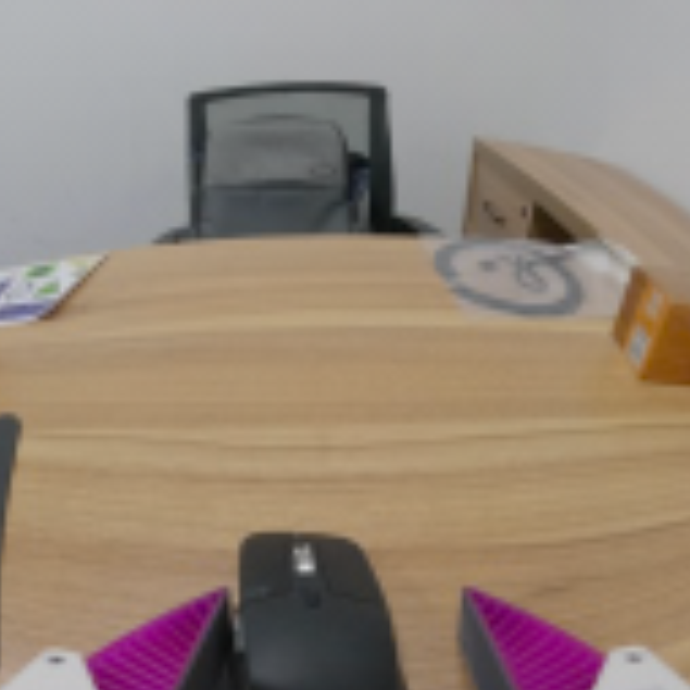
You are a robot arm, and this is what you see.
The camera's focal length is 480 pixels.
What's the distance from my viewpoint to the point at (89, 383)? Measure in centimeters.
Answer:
31.7 cm
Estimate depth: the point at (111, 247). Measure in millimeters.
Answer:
1633 mm
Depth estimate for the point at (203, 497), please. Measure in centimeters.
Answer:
24.0 cm
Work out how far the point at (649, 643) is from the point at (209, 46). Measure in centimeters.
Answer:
168.7 cm
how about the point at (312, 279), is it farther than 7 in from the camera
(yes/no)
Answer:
yes
